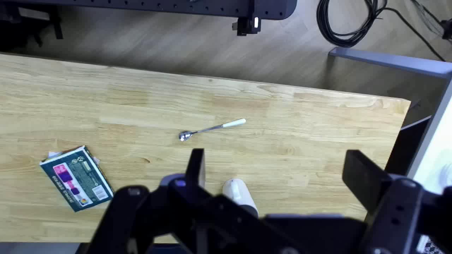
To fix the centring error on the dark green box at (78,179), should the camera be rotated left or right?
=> left
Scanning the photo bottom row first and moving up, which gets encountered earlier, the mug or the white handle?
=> the mug
